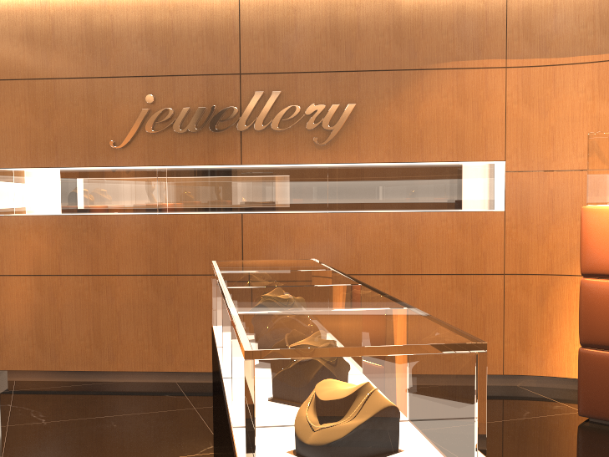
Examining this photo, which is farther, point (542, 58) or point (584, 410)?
point (542, 58)

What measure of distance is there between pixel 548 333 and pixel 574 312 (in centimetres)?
27

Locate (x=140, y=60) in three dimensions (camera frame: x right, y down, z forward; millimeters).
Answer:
(-1364, -1398, 6135)

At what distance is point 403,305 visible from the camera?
247 cm

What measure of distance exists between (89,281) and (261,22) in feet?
8.55

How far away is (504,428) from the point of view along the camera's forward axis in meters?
5.08

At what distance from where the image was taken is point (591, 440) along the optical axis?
190 inches

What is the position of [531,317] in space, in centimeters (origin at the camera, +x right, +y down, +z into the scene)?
(184, 73, 612)

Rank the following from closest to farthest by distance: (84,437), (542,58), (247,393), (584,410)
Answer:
(247,393) → (84,437) → (584,410) → (542,58)

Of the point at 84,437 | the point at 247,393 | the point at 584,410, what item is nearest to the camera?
the point at 247,393

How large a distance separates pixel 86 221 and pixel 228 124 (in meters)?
1.47

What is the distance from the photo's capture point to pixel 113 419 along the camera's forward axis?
206 inches

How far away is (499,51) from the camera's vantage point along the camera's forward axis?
605 centimetres

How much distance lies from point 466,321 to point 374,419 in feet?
14.8

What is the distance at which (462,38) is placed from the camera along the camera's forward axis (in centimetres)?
605

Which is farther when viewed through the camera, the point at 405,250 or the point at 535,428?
the point at 405,250

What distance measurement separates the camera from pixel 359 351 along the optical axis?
5.89 ft

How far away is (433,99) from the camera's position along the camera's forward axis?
6.08 m

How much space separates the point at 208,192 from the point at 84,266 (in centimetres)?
124

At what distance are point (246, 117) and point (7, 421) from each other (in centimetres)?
297

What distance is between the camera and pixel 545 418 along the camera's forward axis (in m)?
5.30

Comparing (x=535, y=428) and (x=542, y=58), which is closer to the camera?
(x=535, y=428)

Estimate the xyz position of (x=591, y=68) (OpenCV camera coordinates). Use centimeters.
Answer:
(222, -124, 590)
